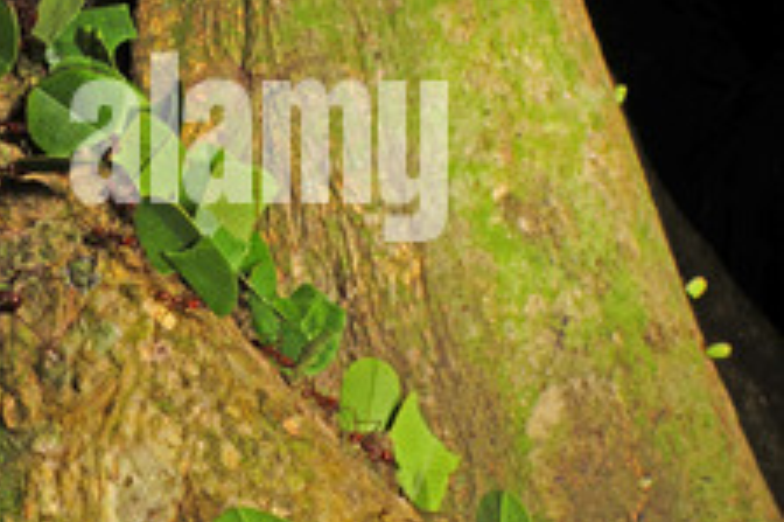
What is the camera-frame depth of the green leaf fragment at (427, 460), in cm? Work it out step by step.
Edges: (409, 393), (435, 513)
Actual size across the view: about 2.1 cm
Apparent size = sqrt((435 - 409)^2 + (513 - 393)^2) = 123 px
Focal length: about 2580 px
Distance = focal length * actual size / apparent size = 2580 * 2.1 / 123 = 44.0 cm
